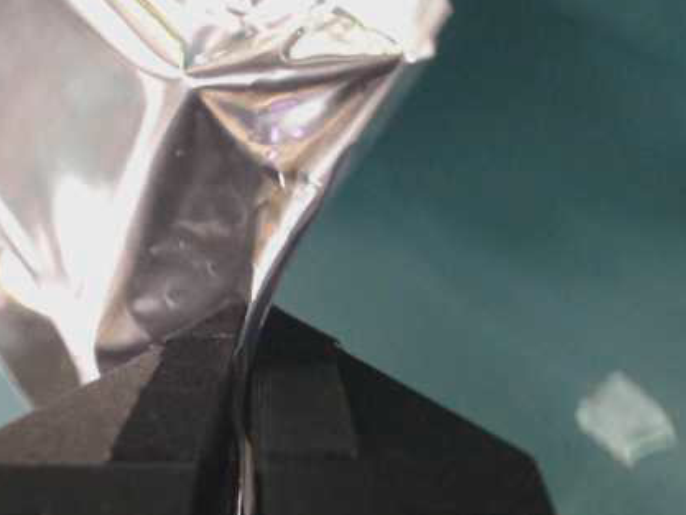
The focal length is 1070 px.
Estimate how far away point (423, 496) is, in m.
0.084
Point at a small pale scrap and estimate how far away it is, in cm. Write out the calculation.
Pixel: (625, 418)
Edges: (593, 390), (656, 453)
Span in the image = sqrt((656 - 593)^2 + (453 - 390)^2) = 89 px
Real span: about 1.5 cm
Distance = focal length * real span / span in the image = 1070 * 1.5 / 89 = 18.0 cm
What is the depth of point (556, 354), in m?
0.187
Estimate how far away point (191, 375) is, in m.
0.117
